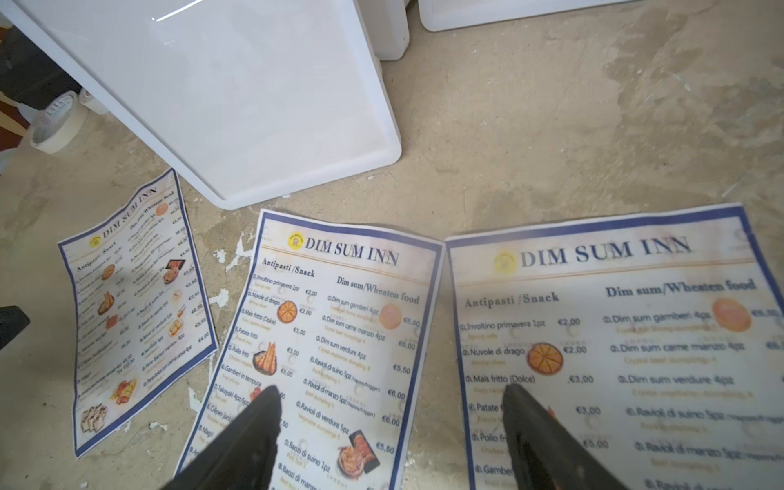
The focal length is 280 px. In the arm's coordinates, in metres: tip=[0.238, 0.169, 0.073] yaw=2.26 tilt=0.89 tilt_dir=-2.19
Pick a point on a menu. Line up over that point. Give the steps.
Menu: at (330, 325)
Where the gripper would land: (428, 387)
Gap right in the picture ≈ -0.061 m
Gap up in the picture ≈ 0.032 m
Picture right, in the arm's axes = (cos(yaw), sin(yaw)) = (cos(2.26), sin(2.26)) = (-0.636, 0.772)
Picture up, in the arm's axes = (-sin(yaw), cos(yaw)) = (-0.772, -0.636)
Move = gap right * picture right + gap up * picture up = -0.061 * (-0.636, 0.772) + 0.032 * (-0.772, -0.636) = (0.014, -0.067) m
New position = tip + move = (0.238, 0.169) + (0.014, -0.067) = (0.252, 0.102) m
Length of the move = sqrt(0.014^2 + (-0.067)^2) = 0.068 m
Lined up before the move (within 0.02 m)? 0.068 >= 0.02, so no
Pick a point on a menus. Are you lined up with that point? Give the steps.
Menus: at (624, 313)
Where the gripper would land: (428, 387)
Gap right in the picture ≈ 0.099 m
Gap up in the picture ≈ 0.032 m
Picture right, in the arm's axes = (cos(yaw), sin(yaw)) = (cos(2.26), sin(2.26)) = (-0.636, 0.772)
Picture up, in the arm's axes = (-sin(yaw), cos(yaw)) = (-0.772, -0.636)
Move = gap right * picture right + gap up * picture up = 0.099 * (-0.636, 0.772) + 0.032 * (-0.772, -0.636) = (-0.088, 0.056) m
New position = tip + move = (0.238, 0.169) + (-0.088, 0.056) = (0.150, 0.225) m
Length of the move = sqrt((-0.088)^2 + 0.056^2) = 0.104 m
Lined up (within 0.02 m)? 0.104 >= 0.02, so no
